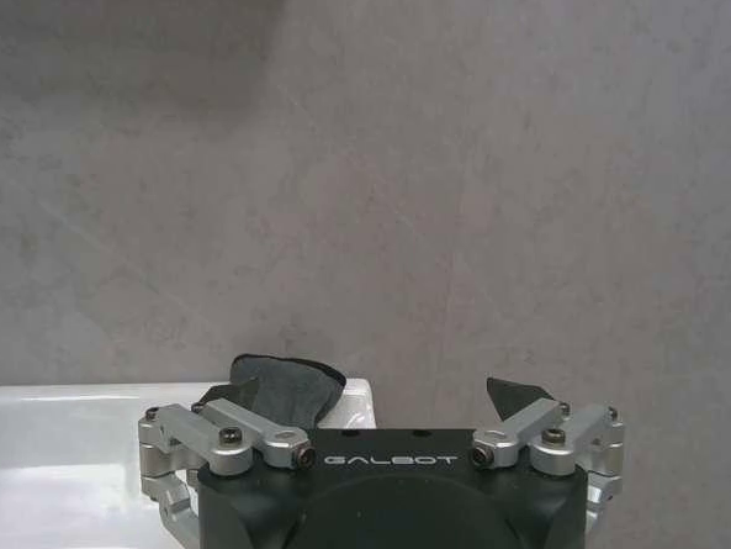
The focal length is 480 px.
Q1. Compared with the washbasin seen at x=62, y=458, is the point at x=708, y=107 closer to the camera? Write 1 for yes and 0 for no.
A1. 0

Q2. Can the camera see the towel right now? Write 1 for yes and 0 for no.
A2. 1

